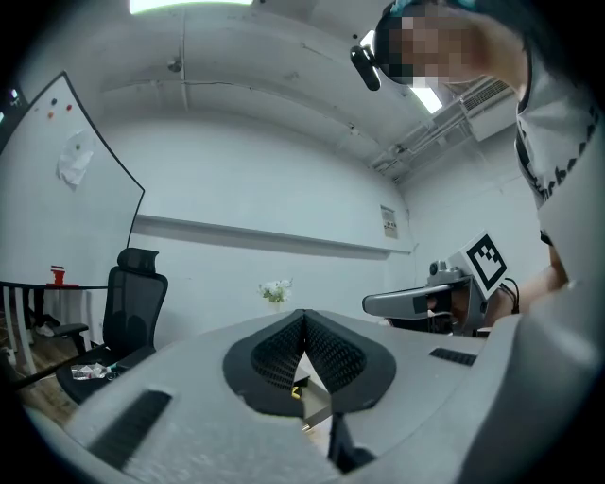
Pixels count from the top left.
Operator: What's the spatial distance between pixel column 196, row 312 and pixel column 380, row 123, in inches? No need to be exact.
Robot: 129 in
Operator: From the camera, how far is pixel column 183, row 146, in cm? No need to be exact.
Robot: 113 cm
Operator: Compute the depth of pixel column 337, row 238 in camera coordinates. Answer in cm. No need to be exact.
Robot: 163 cm
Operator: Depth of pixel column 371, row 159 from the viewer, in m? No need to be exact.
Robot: 2.19 m
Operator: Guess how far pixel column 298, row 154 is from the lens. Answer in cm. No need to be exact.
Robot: 169 cm
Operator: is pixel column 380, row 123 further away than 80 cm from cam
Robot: yep
